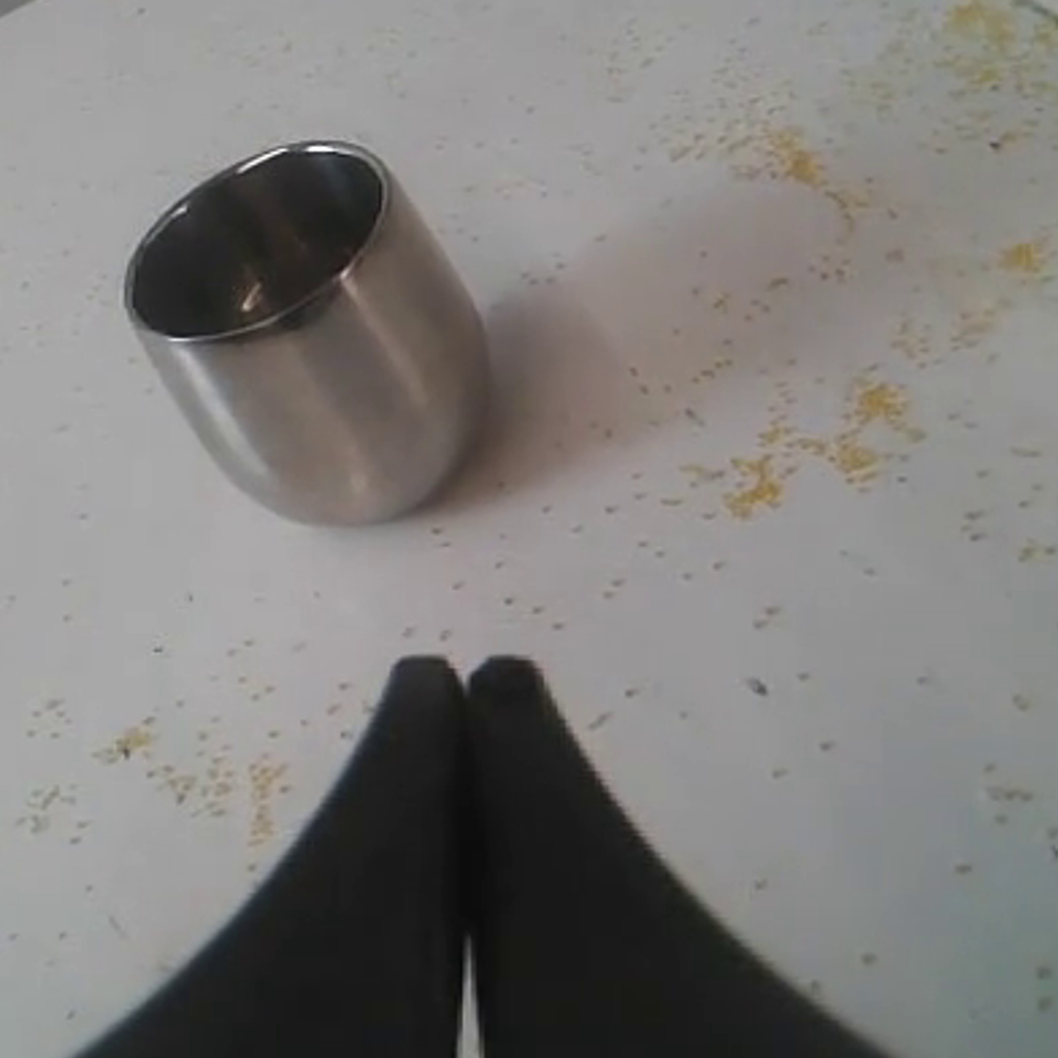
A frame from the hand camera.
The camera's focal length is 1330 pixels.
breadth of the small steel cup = 2.7 inches
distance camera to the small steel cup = 10.9 inches
